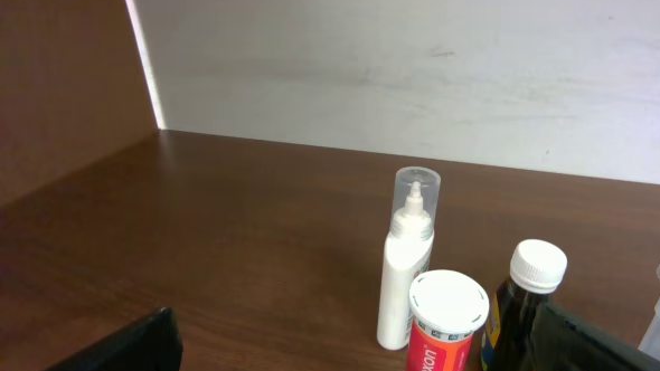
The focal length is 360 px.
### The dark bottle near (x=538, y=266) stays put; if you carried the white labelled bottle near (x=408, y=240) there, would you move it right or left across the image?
Right

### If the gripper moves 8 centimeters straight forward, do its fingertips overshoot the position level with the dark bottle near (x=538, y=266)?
No

